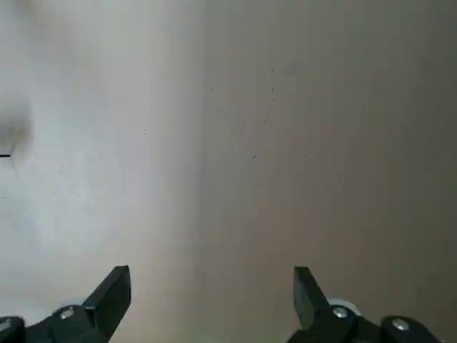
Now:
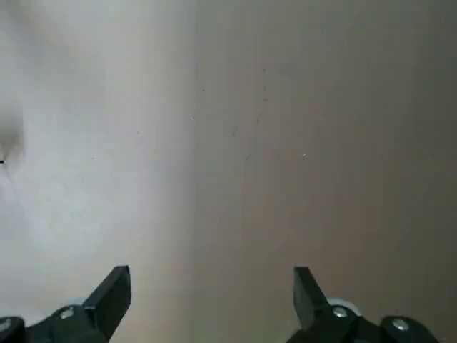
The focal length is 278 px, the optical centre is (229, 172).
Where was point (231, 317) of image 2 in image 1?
[232, 315]
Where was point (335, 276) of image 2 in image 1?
[335, 277]
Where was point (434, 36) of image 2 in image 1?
[440, 43]
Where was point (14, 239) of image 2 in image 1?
[17, 232]
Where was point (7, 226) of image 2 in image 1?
[10, 219]
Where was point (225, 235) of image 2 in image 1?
[228, 233]
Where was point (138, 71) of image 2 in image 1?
[147, 68]
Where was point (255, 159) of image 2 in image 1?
[260, 159]
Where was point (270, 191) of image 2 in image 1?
[275, 191]
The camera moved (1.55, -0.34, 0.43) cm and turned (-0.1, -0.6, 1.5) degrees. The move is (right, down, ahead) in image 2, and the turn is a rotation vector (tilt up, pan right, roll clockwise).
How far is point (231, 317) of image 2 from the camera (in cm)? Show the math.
Same point in image 1: (232, 315)
Lens distortion: small
Without the rotation = (232, 315) rotated by (0.1, 0.6, -1.5) degrees = (239, 314)
Parallax in x = 239 − 231 = 8 px, too small to triangulate
Estimated depth ≈ 60.9 cm
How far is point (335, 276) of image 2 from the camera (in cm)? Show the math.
Same point in image 1: (335, 277)
Lens distortion: small
Without the rotation = (335, 277) rotated by (0.1, 0.6, -1.5) degrees = (341, 274)
Parallax in x = 341 − 335 = 6 px, too small to triangulate
Estimated depth ≈ 58.4 cm
